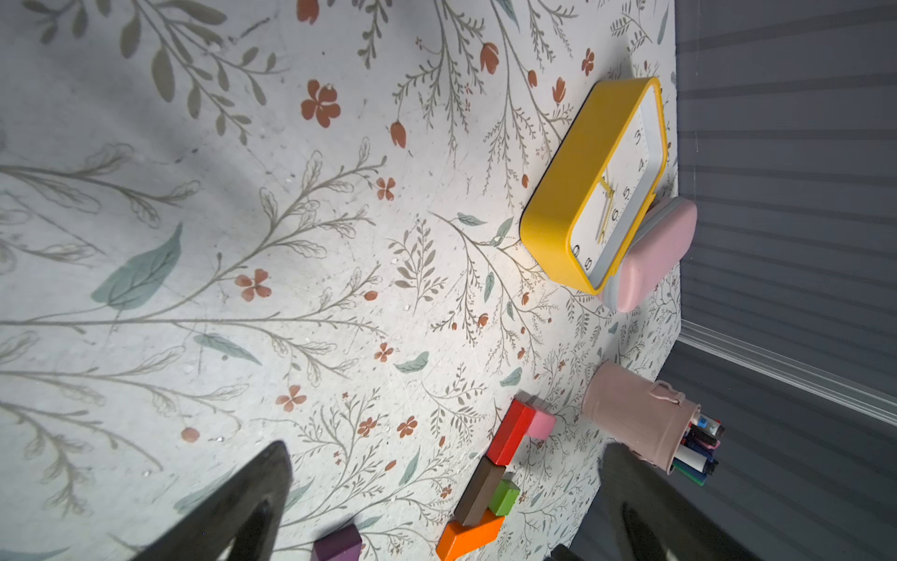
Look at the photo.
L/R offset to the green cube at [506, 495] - 6 cm to the right
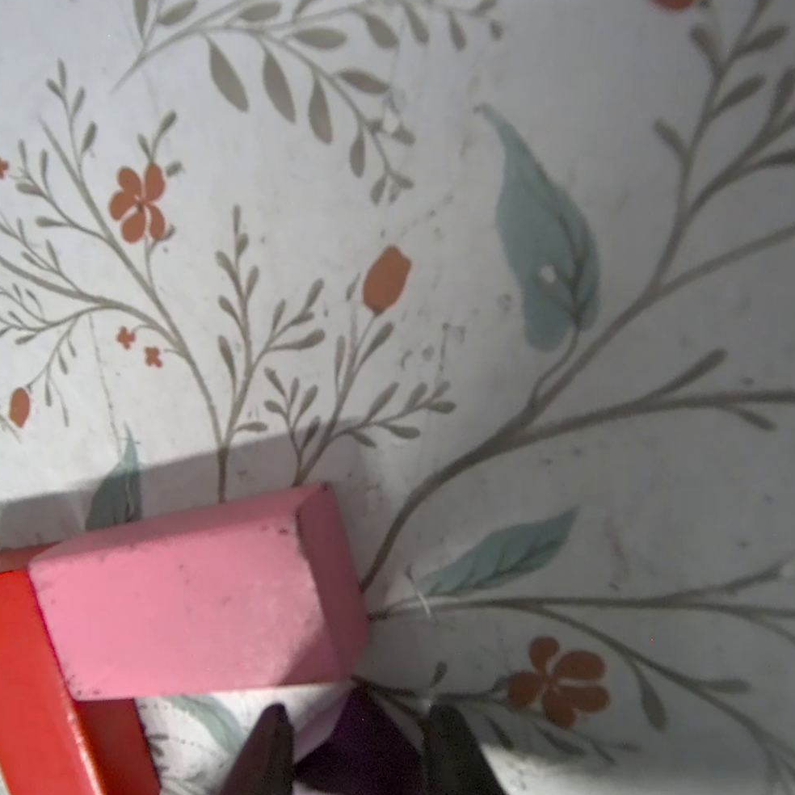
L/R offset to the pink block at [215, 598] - 3 cm to the left
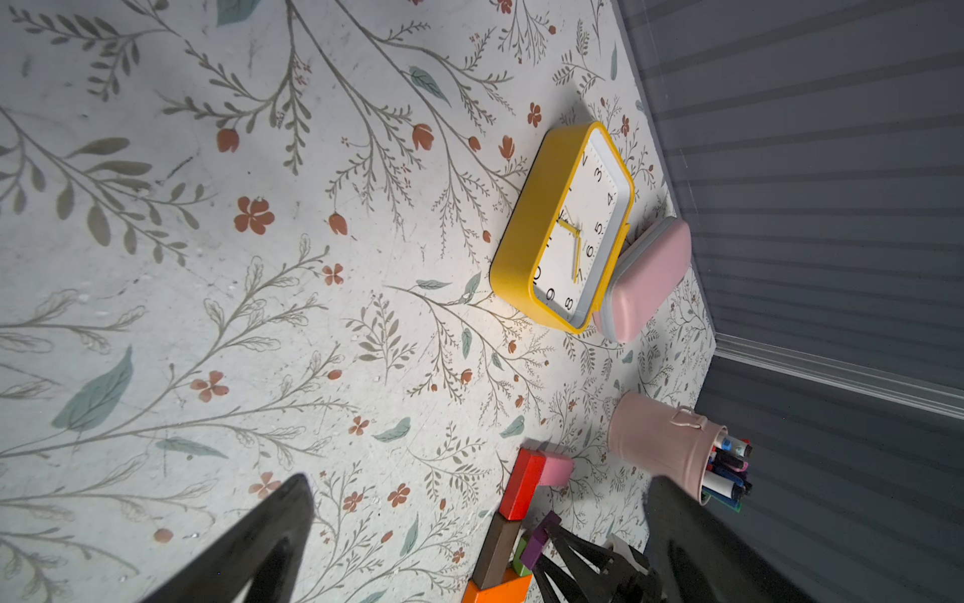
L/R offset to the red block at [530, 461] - 5 cm to the right
